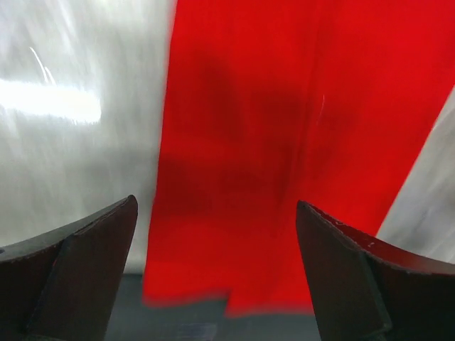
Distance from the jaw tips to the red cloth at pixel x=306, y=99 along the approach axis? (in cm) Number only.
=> 8.2
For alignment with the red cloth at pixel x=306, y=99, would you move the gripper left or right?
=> right
